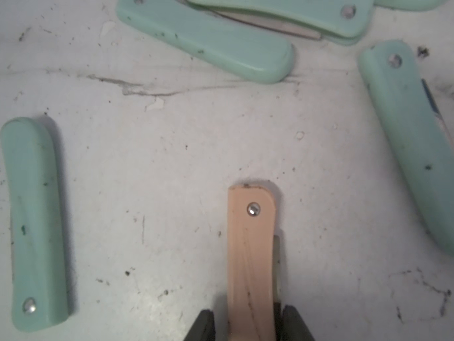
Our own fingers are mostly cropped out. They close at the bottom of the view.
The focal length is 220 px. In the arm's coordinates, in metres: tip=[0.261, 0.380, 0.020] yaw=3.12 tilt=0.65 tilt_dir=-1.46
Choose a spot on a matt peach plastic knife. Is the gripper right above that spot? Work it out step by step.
Matt peach plastic knife: at (251, 268)
Going straight down, the gripper lands at: (246, 321)
Error right in the picture ~ 0.003 m
Error up in the picture ~ 0.022 m
Picture right, in the arm's axes = (cos(yaw), sin(yaw)) = (cos(3.12), sin(3.12)) = (-1.000, 0.022)
Picture up, in the arm's axes = (-sin(yaw), cos(yaw)) = (-0.022, -1.000)
Move = error right * picture right + error up * picture up = 0.003 * (-1.000, 0.022) + 0.022 * (-0.022, -1.000) = (-0.003, -0.022) m
New position = tip + move = (0.261, 0.380) + (-0.003, -0.022) = (0.258, 0.358) m
Distance to move = sqrt((-0.003)**2 + (-0.022)**2) = 0.022 m
Lined up (within 0.02 m)? 0.022 >= 0.02, so no
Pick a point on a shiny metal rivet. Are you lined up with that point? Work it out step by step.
Shiny metal rivet: at (254, 209)
Going straight down, the gripper lands at: (246, 321)
Error right in the picture ~ 0.003 m
Error up in the picture ~ 0.044 m
Picture right, in the arm's axes = (cos(yaw), sin(yaw)) = (cos(3.12), sin(3.12)) = (-1.000, 0.022)
Picture up, in the arm's axes = (-sin(yaw), cos(yaw)) = (-0.022, -1.000)
Move = error right * picture right + error up * picture up = 0.003 * (-1.000, 0.022) + 0.044 * (-0.022, -1.000) = (-0.004, -0.044) m
New position = tip + move = (0.261, 0.380) + (-0.004, -0.044) = (0.257, 0.336) m
Distance to move = sqrt((-0.004)**2 + (-0.044)**2) = 0.044 m
Lined up (within 0.02 m)? 0.044 >= 0.02, so no
